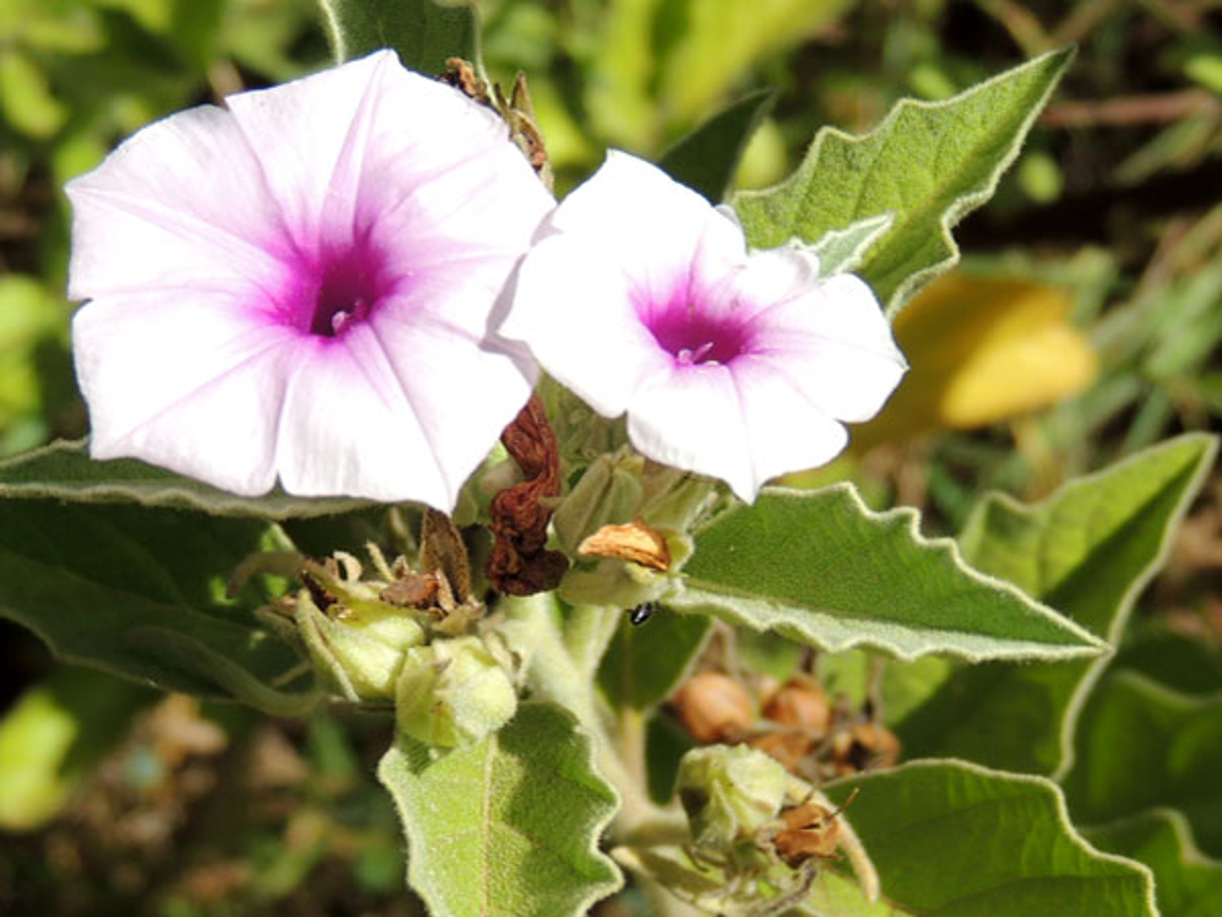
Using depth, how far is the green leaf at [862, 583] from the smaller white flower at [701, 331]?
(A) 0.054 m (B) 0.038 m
(B)
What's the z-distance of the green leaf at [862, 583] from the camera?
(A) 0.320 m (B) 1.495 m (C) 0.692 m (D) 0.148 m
(A)
